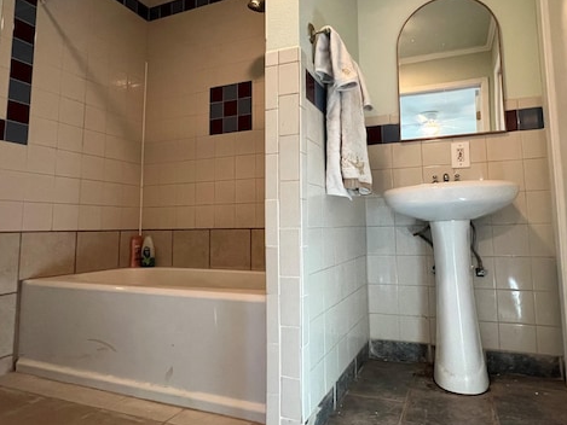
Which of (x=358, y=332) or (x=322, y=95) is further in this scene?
(x=358, y=332)

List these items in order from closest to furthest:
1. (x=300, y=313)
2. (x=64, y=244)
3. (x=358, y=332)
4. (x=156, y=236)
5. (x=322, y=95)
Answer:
1. (x=300, y=313)
2. (x=322, y=95)
3. (x=358, y=332)
4. (x=64, y=244)
5. (x=156, y=236)

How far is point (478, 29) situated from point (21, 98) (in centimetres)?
240

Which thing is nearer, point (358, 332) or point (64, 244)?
point (358, 332)

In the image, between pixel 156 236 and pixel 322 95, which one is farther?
pixel 156 236

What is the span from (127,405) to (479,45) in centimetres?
227

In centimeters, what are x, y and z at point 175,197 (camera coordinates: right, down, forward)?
(-75, -11, 259)

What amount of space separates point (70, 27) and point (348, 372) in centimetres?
248

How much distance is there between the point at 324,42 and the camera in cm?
129

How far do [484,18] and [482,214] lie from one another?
1.06m

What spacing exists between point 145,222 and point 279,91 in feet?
6.07

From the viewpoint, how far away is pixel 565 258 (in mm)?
1411

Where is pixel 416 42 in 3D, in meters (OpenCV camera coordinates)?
(0.71, -0.90, 1.79)

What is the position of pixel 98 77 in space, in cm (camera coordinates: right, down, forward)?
(-120, -89, 237)

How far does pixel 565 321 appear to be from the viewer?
144 cm

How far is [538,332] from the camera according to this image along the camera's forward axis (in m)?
1.58

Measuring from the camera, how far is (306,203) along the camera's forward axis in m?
1.17

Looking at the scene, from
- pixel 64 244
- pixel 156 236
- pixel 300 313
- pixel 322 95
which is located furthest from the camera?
pixel 156 236

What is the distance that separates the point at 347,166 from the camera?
4.42 ft

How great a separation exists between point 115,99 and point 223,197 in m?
1.01

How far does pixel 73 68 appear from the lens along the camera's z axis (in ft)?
7.28

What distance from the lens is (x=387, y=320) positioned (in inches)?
73.2

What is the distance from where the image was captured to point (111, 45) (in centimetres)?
246
